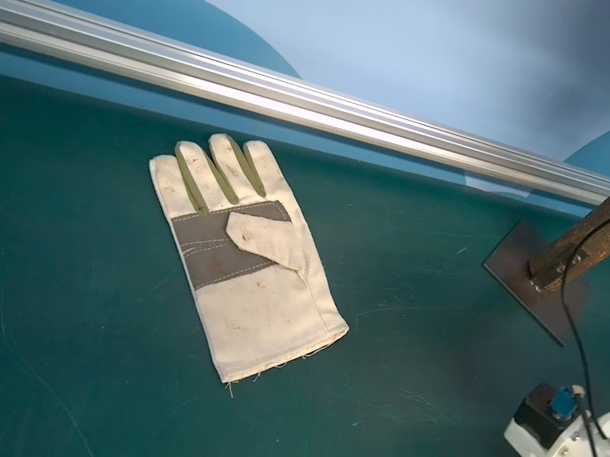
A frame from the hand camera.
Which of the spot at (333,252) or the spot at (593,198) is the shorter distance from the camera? the spot at (333,252)
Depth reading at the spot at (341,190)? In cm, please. roughly 42.8 centimeters
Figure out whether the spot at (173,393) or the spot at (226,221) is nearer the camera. the spot at (173,393)
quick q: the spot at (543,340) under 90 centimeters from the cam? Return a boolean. true
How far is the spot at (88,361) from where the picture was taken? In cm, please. roughly 26.9 centimeters
